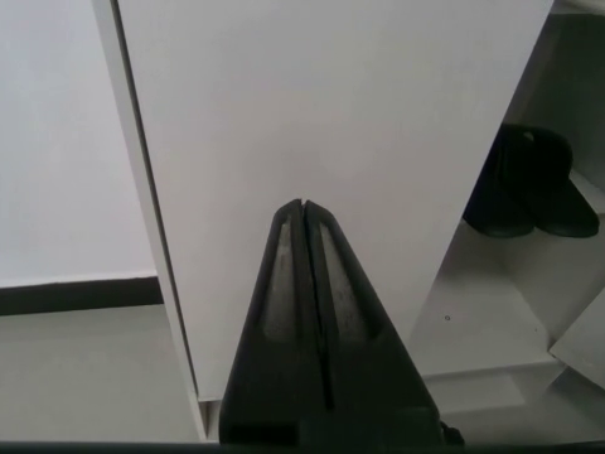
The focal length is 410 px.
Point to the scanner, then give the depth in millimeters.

I'd need a view that shows the scanner, and this one doesn't.

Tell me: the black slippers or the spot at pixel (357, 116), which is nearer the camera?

the spot at pixel (357, 116)

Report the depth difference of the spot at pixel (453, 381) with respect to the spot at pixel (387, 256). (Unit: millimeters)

about 303 millimetres

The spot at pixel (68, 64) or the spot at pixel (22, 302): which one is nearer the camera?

the spot at pixel (68, 64)

